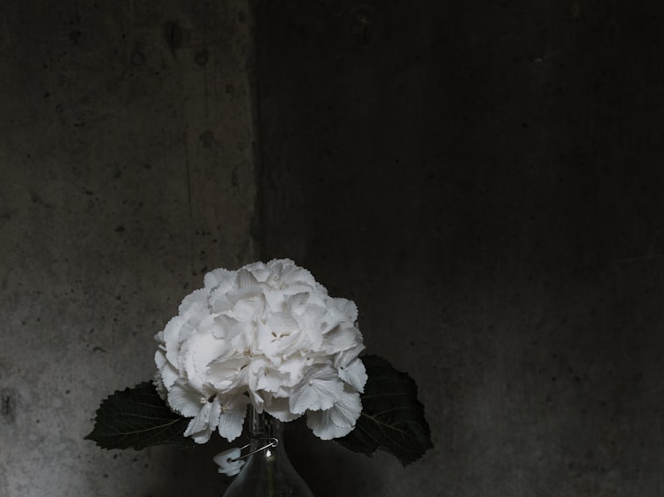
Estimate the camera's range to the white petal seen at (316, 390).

Approx. 92.6 centimetres

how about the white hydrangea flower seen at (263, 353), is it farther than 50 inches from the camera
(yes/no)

No

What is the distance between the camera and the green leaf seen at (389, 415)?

Approx. 99.9 centimetres

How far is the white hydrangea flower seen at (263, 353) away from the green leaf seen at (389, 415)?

Approx. 14.1 centimetres

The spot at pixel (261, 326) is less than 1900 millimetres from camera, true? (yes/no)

Yes

